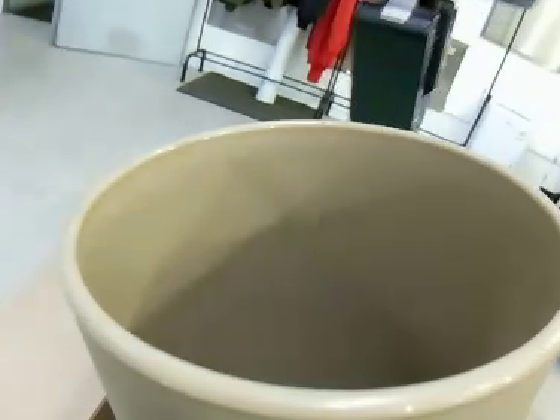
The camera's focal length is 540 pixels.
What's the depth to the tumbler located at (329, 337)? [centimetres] Roughly 14.1cm.
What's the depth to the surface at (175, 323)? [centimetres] Roughly 11.9cm.
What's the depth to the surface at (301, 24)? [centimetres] Roughly 337.7cm.
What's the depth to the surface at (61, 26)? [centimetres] Roughly 380.7cm.
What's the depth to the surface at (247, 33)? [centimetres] Roughly 369.1cm.
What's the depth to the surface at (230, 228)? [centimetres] Roughly 12.5cm.
